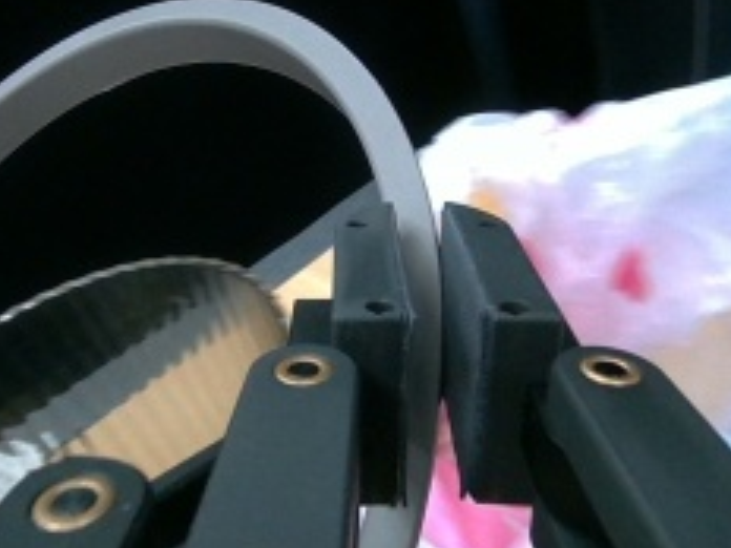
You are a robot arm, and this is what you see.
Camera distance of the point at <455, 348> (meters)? 0.089 m
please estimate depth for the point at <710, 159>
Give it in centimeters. 26.7 cm
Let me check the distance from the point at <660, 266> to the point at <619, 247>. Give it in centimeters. 2.8 cm
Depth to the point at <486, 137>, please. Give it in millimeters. 255 mm
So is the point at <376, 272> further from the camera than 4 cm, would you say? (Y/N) Y
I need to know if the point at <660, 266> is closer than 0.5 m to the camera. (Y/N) Y
